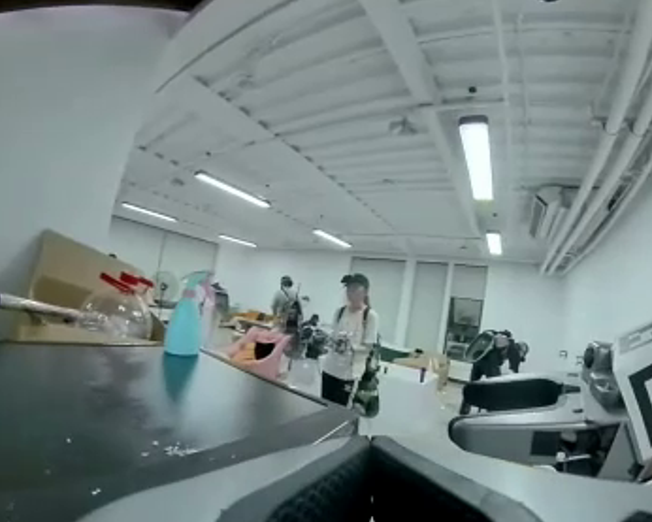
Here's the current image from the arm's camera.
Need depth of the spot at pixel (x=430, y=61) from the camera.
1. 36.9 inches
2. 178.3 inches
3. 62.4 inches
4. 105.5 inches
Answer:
3
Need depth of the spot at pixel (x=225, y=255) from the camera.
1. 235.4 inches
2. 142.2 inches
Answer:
1
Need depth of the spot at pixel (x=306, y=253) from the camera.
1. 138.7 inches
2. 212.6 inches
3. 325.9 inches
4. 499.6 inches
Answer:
2
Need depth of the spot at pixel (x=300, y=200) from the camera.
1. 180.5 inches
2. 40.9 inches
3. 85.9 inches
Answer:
1
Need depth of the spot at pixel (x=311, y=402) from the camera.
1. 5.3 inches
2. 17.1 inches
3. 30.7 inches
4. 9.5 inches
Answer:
2
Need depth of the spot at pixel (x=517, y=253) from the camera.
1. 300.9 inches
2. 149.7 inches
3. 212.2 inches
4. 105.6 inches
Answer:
2
